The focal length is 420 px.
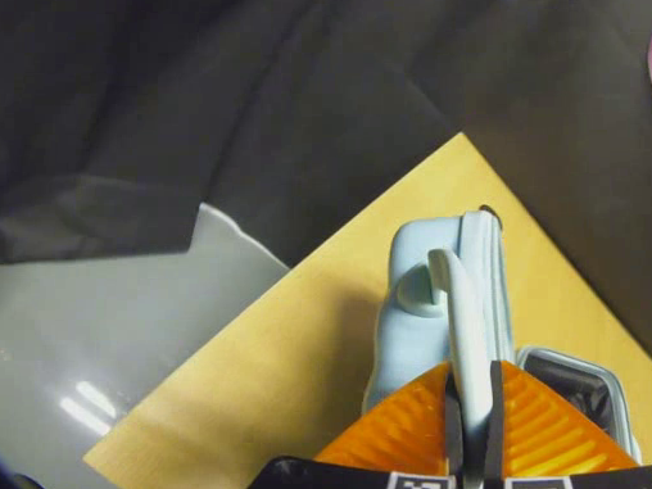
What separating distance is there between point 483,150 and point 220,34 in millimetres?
525

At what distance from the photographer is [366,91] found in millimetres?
726

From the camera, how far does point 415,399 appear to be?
0.385ft

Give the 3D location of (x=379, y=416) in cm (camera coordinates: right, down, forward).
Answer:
(1.1, 5.7, 11.1)

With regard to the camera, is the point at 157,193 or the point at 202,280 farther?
the point at 202,280

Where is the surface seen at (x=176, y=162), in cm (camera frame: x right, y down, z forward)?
(-32.4, -17.4, 80.8)

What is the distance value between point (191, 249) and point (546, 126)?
0.92 metres

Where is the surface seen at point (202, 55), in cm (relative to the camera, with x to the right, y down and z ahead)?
(-23.8, -33.3, 60.9)

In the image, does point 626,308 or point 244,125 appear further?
point 244,125

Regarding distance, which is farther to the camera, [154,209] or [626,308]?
[154,209]

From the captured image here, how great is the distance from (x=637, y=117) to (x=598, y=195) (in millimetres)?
176

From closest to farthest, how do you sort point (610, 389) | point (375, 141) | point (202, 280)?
point (610, 389) → point (375, 141) → point (202, 280)

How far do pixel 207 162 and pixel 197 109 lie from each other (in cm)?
16.7

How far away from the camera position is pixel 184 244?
1061 mm

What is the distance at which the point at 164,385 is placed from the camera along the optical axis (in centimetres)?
25.2

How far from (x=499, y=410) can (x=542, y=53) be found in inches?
24.48

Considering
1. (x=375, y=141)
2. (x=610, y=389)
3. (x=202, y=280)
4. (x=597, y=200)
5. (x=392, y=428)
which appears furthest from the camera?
(x=202, y=280)

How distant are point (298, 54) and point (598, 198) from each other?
64.3cm

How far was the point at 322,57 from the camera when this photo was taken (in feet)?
2.35

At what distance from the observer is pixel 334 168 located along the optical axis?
888mm

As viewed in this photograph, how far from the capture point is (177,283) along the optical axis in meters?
1.03

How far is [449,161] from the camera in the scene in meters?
0.66

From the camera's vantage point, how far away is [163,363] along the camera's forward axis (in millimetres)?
914
